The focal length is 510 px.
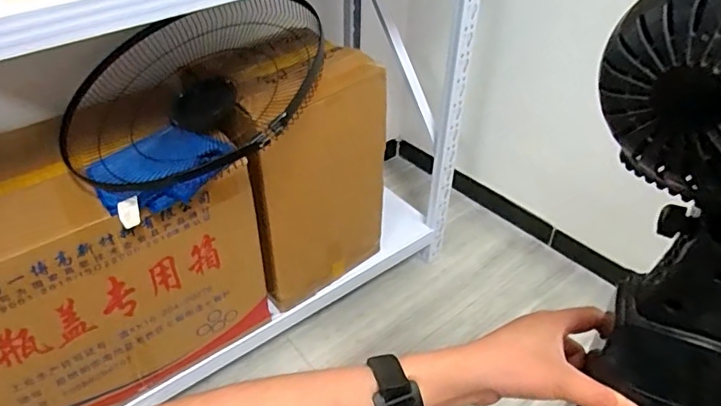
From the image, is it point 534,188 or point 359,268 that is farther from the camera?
point 534,188

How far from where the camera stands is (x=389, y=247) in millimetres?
1348

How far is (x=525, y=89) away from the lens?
4.810 ft

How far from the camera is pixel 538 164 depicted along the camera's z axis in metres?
1.55

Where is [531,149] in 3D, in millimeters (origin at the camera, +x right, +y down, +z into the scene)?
(493, -158, 1542)

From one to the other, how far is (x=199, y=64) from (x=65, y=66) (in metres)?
0.26

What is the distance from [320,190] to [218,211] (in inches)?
9.08

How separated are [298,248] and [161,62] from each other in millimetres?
484

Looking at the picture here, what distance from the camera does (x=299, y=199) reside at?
1002 millimetres

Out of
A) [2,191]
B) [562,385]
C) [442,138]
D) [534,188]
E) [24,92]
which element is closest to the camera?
[562,385]

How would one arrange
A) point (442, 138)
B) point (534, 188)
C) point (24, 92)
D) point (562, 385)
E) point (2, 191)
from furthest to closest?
point (534, 188) > point (442, 138) > point (24, 92) > point (2, 191) > point (562, 385)

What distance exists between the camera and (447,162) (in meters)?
1.30

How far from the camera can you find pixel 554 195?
1.55 metres

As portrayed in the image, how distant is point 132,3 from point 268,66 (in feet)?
1.28

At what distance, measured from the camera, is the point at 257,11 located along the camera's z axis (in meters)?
0.96

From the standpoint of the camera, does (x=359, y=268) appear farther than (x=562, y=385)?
Yes

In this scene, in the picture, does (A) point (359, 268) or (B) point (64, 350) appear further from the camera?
(A) point (359, 268)

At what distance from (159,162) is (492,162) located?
3.559ft

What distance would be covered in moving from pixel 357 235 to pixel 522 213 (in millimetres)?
644

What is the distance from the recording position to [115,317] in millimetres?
851

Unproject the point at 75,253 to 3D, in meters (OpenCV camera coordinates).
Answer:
(-0.437, 0.078, 0.737)

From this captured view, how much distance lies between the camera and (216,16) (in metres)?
0.97

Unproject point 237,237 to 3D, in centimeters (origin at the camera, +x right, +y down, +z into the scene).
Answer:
(-23.4, 6.5, 94.9)
